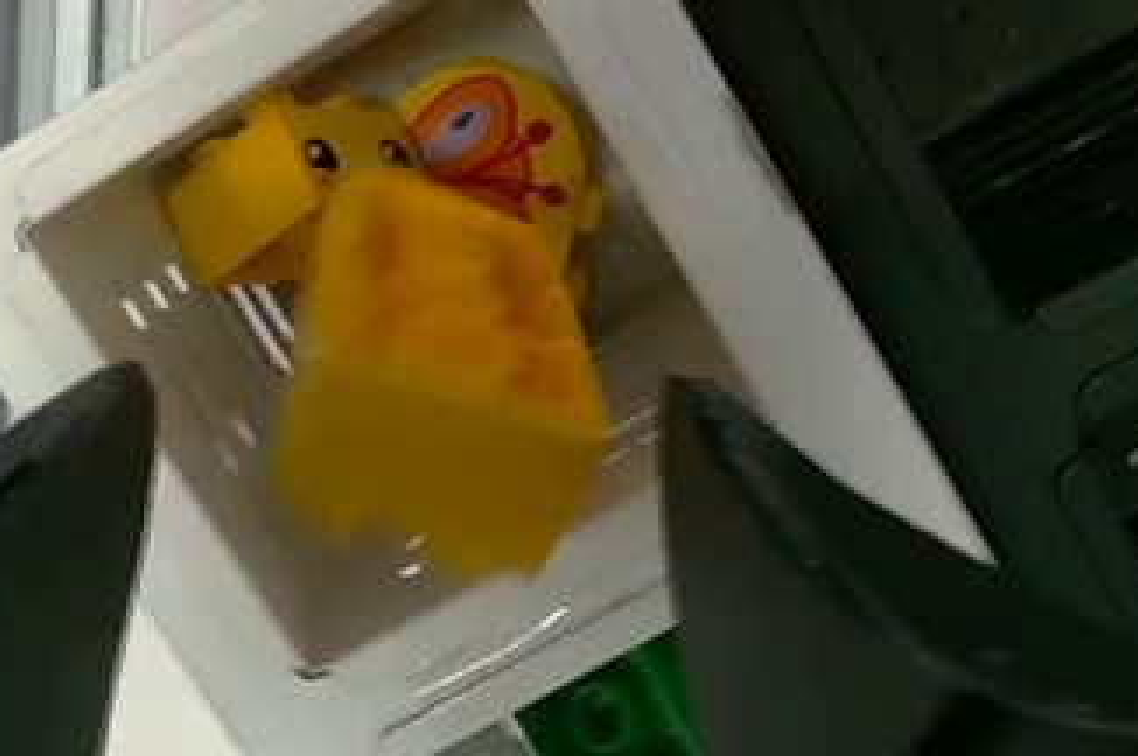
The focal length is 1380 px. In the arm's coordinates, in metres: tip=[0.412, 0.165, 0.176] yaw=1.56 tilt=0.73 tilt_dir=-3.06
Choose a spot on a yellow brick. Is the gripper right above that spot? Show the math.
Yellow brick: pixel (435, 369)
Going straight down, the gripper lands at: (403, 394)
Offset right in the picture ≈ 0.003 m
Offset up in the picture ≈ 0.002 m
Picture right, in the arm's axes = (cos(yaw), sin(yaw)) = (cos(1.56), sin(1.56)) = (0.011, 1.000)
Picture up, in the arm's axes = (-sin(yaw), cos(yaw)) = (-1.000, 0.011)
Move = offset right * picture right + offset up * picture up = 0.003 * (0.011, 1.000) + 0.002 * (-1.000, 0.011) = (-0.002, 0.003) m
Goal = tip + move = (0.412, 0.165) + (-0.002, 0.003) = (0.410, 0.168) m
Distance to move = sqrt((-0.002)^2 + 0.003^2) = 0.004 m
Lined up (within 0.02 m)? 0.004 < 0.02, so yes
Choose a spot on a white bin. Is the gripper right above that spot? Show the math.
White bin: pixel (222, 61)
Going straight down, the gripper lands at: (403, 394)
Offset right in the picture ≈ -0.028 m
Offset up in the picture ≈ 0.035 m
Picture right, in the arm's axes = (cos(yaw), sin(yaw)) = (cos(1.56), sin(1.56)) = (0.011, 1.000)
Picture up, in the arm's axes = (-sin(yaw), cos(yaw)) = (-1.000, 0.011)
Move = offset right * picture right + offset up * picture up = -0.028 * (0.011, 1.000) + 0.035 * (-1.000, 0.011) = (-0.035, -0.028) m
Goal = tip + move = (0.412, 0.165) + (-0.035, -0.028) = (0.377, 0.137) m
Distance to move = sqrt((-0.035)^2 + (-0.028)^2) = 0.045 m
Lined up (within 0.02 m)? 0.045 >= 0.02, so no
